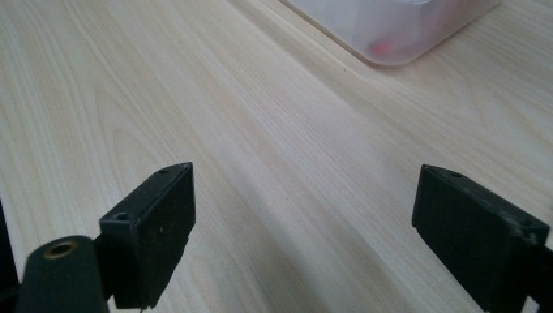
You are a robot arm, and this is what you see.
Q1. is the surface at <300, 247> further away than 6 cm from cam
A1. Yep.

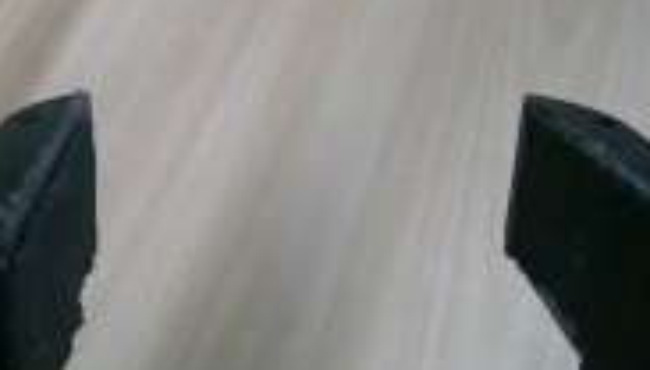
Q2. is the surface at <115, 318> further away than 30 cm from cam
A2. Nope.

